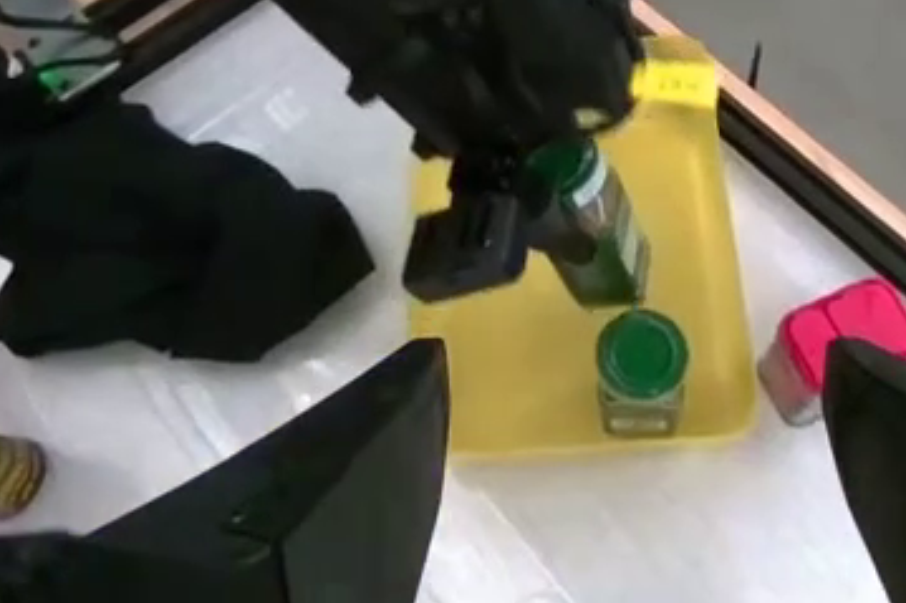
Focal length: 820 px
Keeping the yellow tray @ <516, 331> fixed, does the gripper need to slide rightward to come in line with it?
No.

Would moving the green-lidded jar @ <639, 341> left or right bring it to the horizontal centre of the image?
Left.

Is 18 cm of forward travel too little to carry the fingertips to the point where they line up with the green-lidded jar?
Yes.

